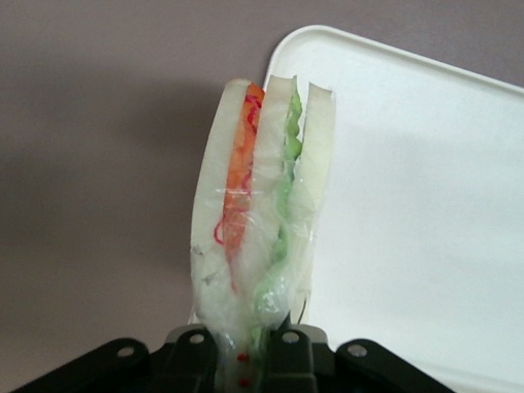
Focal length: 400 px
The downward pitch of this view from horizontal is 74°.
